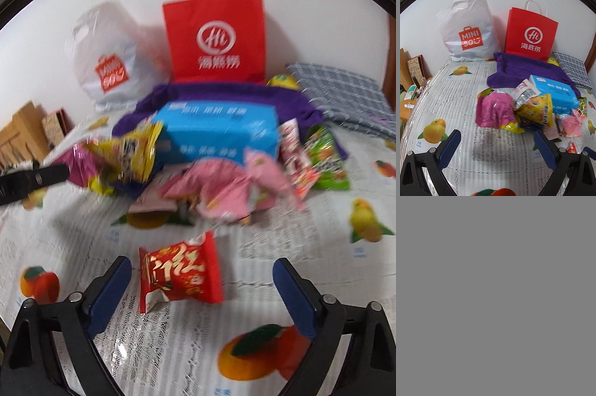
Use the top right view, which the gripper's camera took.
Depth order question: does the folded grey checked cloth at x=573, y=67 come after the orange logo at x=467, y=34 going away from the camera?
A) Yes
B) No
A)
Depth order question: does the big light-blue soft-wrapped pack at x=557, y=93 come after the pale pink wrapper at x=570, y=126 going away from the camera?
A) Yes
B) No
A)
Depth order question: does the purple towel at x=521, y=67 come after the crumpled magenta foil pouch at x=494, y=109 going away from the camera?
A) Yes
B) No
A)
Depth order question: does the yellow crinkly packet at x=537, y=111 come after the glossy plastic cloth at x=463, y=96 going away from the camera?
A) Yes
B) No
B)
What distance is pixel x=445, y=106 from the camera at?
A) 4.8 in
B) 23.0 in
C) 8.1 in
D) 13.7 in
C)
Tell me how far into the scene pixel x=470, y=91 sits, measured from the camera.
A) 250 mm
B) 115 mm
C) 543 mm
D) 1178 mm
A)
